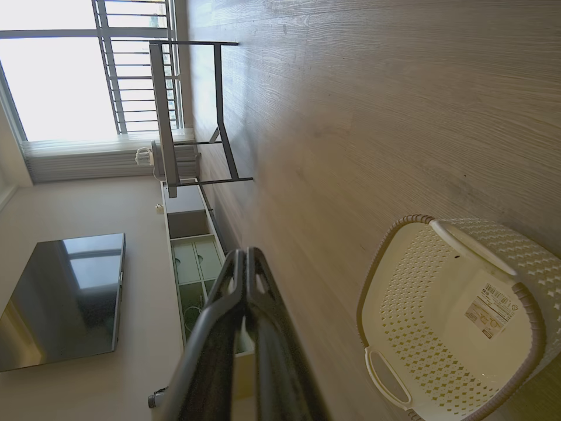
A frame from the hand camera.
Out of the spot at pixel column 110, row 349 and the spot at pixel column 443, row 169, closest to the camera is the spot at pixel column 443, row 169.
Out of the spot at pixel column 407, row 264 and the spot at pixel column 115, row 82, closest to the camera is the spot at pixel column 407, row 264.
Out of the spot at pixel column 87, row 64 and the basket at column 407, row 328, closest to the camera is the basket at column 407, row 328.
The distance from the basket at column 407, row 328 to the spot at pixel column 207, row 278 is 4 ft.
Taking depth into account, the spot at pixel column 407, row 264 and the spot at pixel column 115, row 82 are 13 ft apart.
The 3D distance between the spot at pixel column 443, row 169 and the spot at pixel column 259, row 216 comes to 4 ft.
The camera sees the spot at pixel column 207, row 278 at a depth of 6 ft.
In camera coordinates, the spot at pixel column 259, row 216 has a depth of 5 ft.
